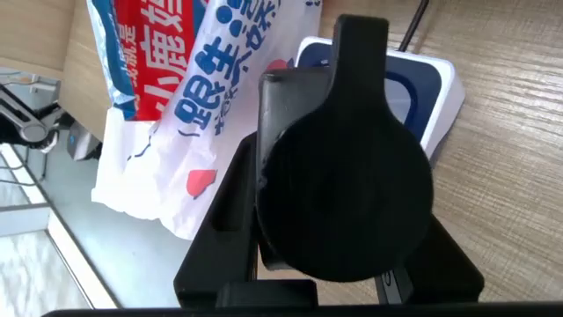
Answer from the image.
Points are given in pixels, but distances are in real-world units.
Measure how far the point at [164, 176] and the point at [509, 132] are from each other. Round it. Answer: Around 22 cm.
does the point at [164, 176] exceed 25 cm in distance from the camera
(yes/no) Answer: No.
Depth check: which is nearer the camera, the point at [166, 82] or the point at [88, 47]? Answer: The point at [166, 82].
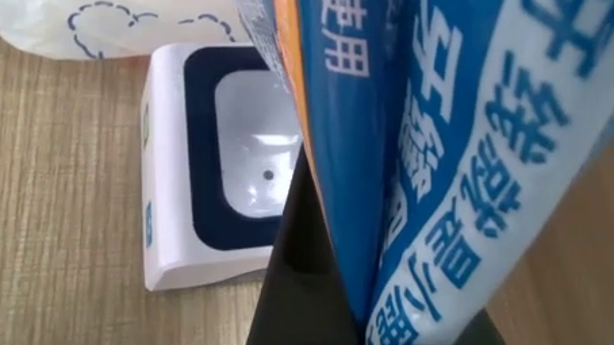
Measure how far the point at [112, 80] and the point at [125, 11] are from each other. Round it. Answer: Around 3 cm.
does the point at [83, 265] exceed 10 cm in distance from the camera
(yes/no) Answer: Yes.
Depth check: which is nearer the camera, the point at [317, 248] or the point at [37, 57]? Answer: The point at [317, 248].
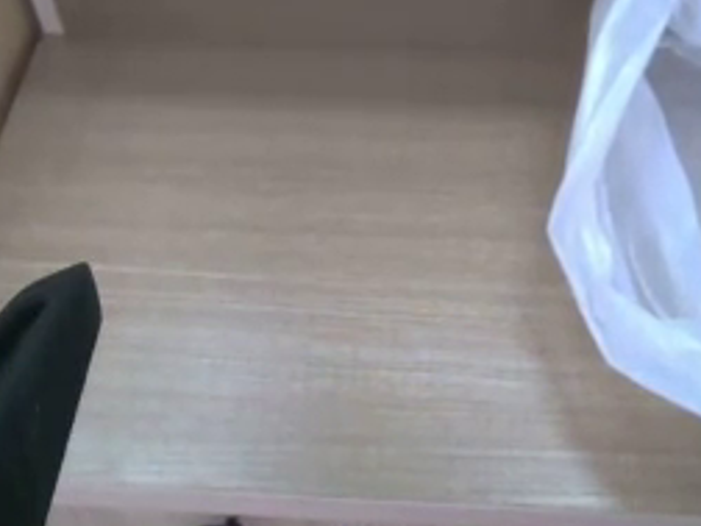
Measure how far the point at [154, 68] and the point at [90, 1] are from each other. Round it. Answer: Around 9 cm.
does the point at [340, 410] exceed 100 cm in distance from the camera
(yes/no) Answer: No.
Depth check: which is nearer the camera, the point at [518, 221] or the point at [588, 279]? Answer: The point at [588, 279].
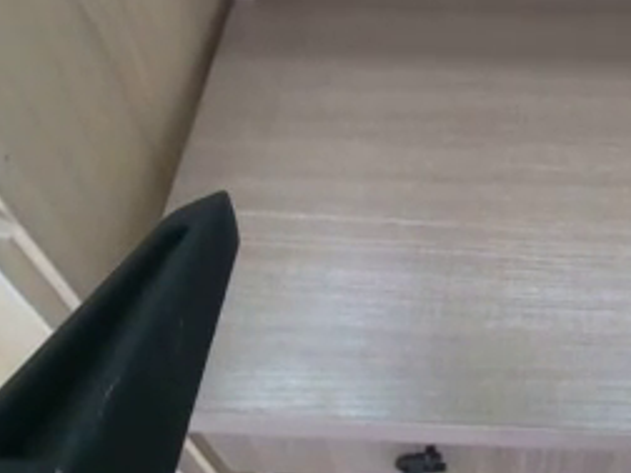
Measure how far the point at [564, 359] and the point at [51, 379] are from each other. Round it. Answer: Around 37 cm.
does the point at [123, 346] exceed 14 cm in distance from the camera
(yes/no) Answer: No.
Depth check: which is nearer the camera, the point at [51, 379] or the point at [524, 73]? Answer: The point at [51, 379].
